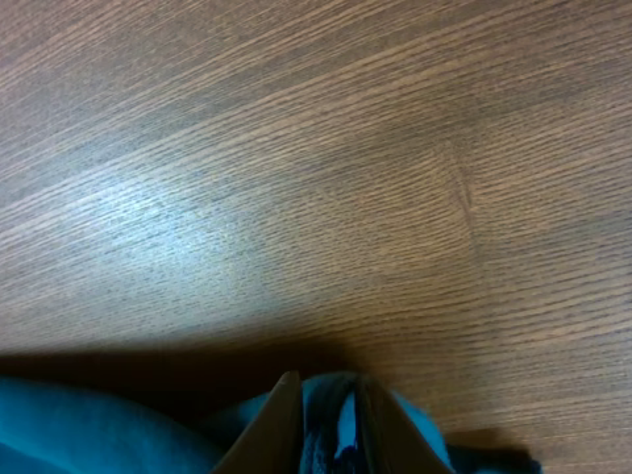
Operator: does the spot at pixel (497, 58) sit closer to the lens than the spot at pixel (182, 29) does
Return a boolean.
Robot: true
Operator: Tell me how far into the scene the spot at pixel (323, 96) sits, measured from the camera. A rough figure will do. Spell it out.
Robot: nineteen centimetres
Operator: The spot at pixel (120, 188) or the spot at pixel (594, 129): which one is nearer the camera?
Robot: the spot at pixel (594, 129)
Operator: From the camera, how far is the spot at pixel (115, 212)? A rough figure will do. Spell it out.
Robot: twenty-three centimetres
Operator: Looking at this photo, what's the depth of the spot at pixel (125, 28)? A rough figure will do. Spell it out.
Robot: twenty-one centimetres
